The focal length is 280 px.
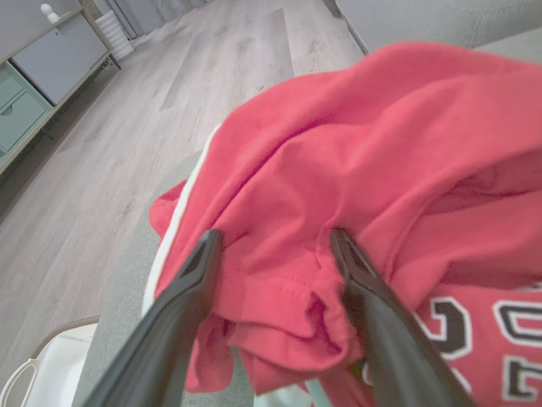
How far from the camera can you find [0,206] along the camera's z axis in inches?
56.99

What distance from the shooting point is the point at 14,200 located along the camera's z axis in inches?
56.72

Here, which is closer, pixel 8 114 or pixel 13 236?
pixel 13 236

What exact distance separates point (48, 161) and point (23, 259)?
0.824 meters

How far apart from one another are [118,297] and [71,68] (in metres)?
2.261

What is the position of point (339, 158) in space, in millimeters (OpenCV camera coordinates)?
(26, -17, 106)

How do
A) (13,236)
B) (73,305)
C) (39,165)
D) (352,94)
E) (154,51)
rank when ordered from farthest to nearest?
(154,51) → (39,165) → (13,236) → (73,305) → (352,94)

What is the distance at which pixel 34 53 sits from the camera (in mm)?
1623

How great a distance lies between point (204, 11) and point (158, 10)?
646 mm

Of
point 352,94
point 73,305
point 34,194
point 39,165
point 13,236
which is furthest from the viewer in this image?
point 39,165

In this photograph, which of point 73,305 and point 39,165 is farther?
point 39,165

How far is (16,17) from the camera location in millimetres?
1950

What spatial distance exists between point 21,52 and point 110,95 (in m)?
0.530

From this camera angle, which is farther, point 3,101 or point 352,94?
point 3,101

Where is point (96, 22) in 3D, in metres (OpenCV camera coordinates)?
(-1.443, -1.502, 2.331)

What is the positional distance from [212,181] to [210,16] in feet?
9.517

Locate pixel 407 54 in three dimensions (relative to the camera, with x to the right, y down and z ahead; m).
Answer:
(0.054, -0.059, 0.111)

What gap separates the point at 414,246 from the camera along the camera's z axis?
96 millimetres

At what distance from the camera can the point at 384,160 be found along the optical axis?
0.102 metres

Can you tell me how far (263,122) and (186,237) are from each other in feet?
0.208

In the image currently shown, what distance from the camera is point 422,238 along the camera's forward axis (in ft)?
0.314

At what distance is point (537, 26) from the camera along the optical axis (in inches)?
14.27

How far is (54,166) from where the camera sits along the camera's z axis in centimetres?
152.4
